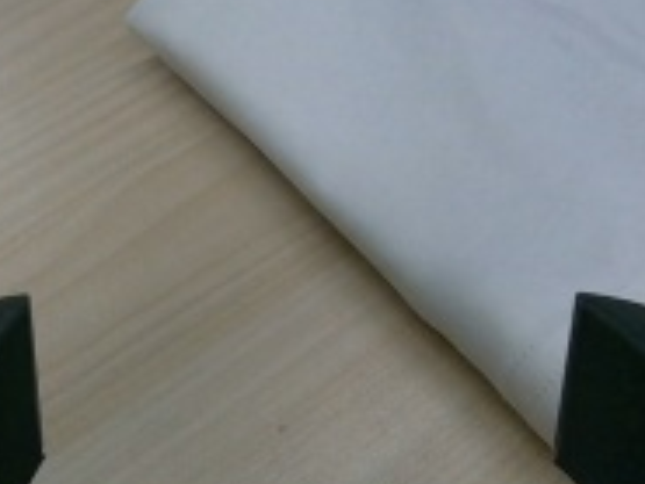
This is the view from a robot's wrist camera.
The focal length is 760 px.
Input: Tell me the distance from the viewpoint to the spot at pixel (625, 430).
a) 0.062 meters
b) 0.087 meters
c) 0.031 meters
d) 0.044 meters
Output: b)
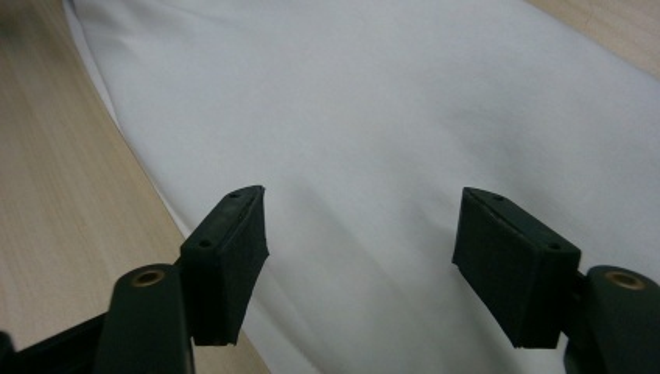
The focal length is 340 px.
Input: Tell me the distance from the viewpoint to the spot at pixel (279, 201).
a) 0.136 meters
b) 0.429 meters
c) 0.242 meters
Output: a)
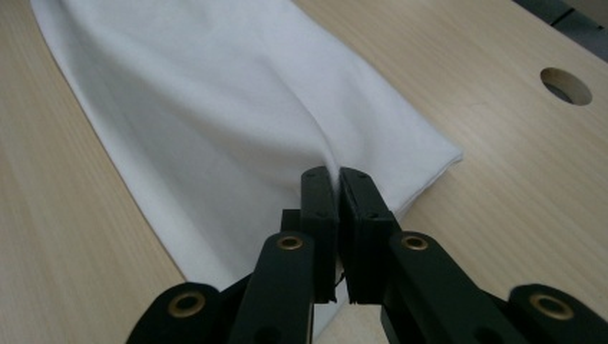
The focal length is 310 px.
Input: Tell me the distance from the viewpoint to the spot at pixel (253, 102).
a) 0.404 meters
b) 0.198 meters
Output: b)
